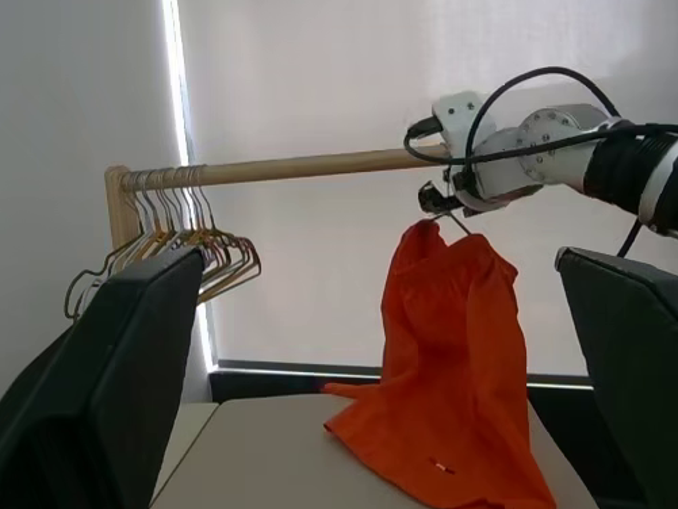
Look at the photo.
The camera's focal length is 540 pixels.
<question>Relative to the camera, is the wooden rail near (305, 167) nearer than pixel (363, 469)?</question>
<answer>No</answer>
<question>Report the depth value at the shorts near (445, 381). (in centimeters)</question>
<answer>60.2 centimeters</answer>
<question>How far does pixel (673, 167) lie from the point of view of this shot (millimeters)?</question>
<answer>327 millimeters</answer>
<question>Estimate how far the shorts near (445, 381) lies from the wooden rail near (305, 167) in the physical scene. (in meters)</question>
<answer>0.351 meters</answer>
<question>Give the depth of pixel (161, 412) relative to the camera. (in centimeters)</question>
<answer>8.0 centimeters</answer>
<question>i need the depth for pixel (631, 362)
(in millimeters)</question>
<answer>82 millimeters</answer>
